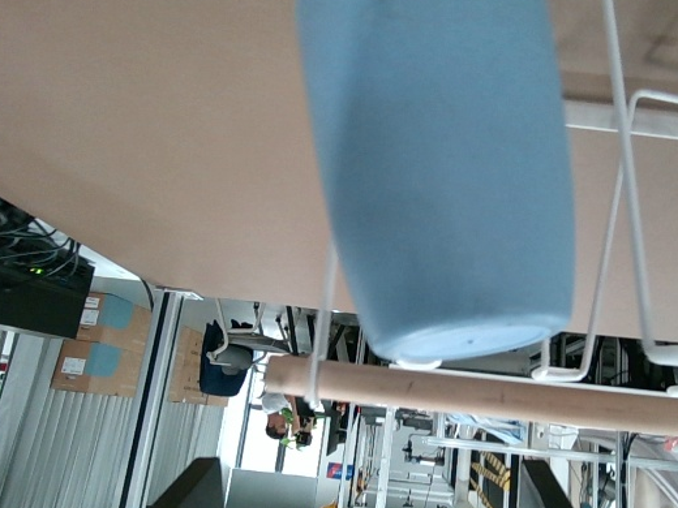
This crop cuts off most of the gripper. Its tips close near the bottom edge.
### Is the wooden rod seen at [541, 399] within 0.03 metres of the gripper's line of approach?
nope

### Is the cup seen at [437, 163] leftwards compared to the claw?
nope

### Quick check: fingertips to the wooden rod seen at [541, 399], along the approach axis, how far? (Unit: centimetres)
1.3 centimetres

